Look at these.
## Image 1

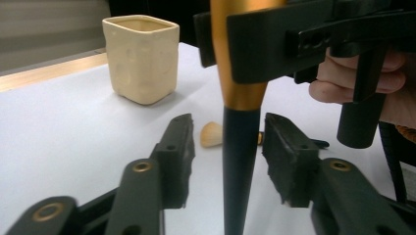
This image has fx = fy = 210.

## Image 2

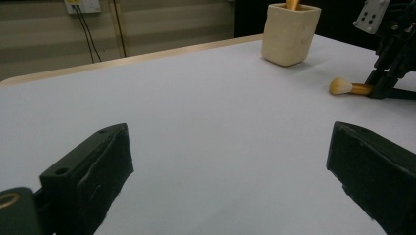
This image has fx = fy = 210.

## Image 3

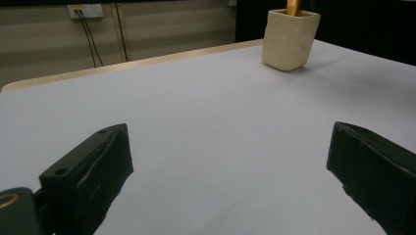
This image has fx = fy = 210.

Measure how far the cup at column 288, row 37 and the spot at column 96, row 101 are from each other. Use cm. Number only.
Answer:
36.1
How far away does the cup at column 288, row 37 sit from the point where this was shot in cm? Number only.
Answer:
40.6
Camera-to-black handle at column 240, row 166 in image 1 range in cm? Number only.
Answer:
8.9
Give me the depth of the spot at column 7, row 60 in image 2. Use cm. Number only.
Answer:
112.9
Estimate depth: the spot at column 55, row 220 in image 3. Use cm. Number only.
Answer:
6.1
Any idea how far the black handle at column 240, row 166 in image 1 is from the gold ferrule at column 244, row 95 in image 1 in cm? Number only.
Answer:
3.0
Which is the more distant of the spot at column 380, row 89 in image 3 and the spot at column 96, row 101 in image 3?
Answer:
spot at column 380, row 89 in image 3
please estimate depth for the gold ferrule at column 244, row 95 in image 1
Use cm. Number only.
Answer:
8.9
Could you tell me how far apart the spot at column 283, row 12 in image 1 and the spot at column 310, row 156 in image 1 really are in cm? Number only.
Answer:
4.8
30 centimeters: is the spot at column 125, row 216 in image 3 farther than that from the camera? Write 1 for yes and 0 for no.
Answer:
0
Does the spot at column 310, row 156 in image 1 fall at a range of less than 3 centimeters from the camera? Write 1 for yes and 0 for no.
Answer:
0
